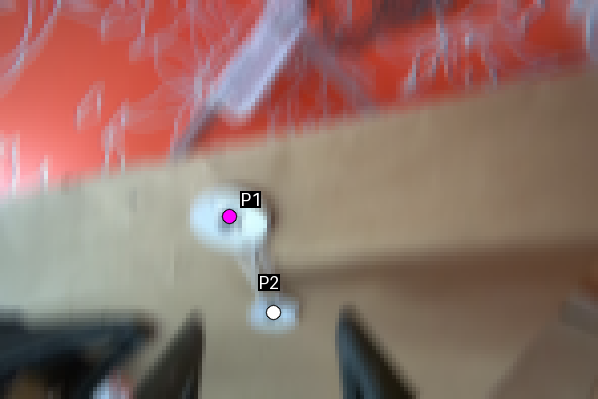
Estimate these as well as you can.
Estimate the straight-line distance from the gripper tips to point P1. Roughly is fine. Something like 4 centimeters.
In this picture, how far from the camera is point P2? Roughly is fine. Its depth is about 13 centimeters.
